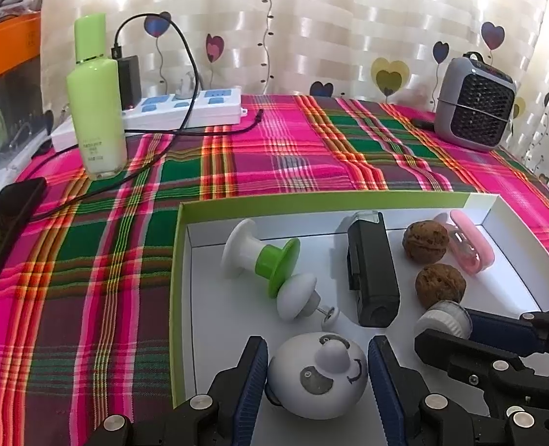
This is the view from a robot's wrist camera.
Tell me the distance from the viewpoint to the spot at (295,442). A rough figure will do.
Approximately 0.10 metres.

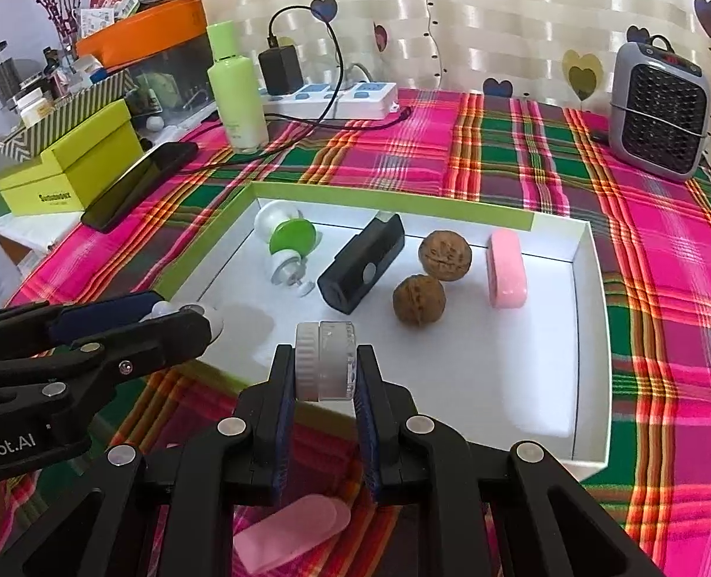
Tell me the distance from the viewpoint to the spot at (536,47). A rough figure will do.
Approximately 0.38 metres.

